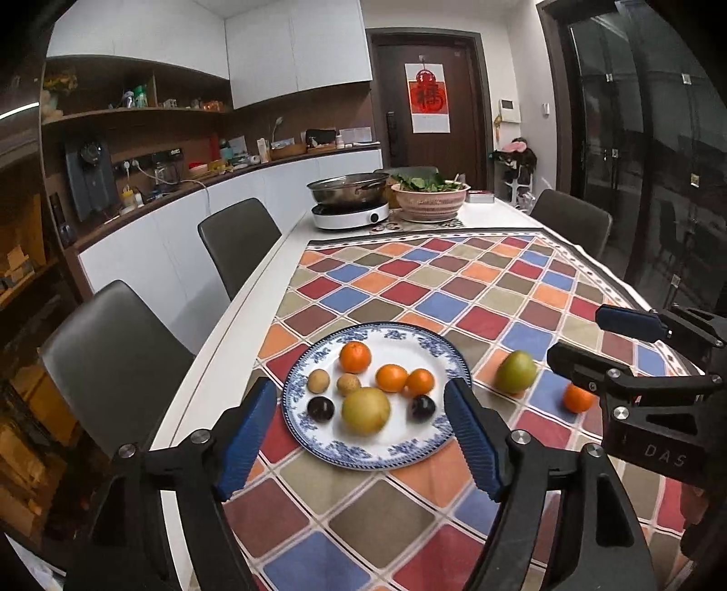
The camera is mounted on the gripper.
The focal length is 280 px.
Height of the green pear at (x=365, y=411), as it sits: 5 centimeters
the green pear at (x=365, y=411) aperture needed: 5 centimeters
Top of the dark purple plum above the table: 3 centimeters
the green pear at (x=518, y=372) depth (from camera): 26 centimeters
